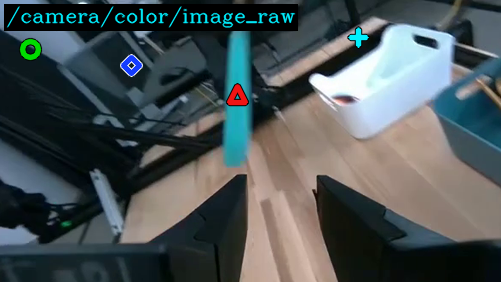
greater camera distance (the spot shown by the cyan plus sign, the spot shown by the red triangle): spot shown by the cyan plus sign
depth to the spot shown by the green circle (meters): 2.7
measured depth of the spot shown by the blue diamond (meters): 1.8
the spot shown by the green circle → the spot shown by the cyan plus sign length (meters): 3.1
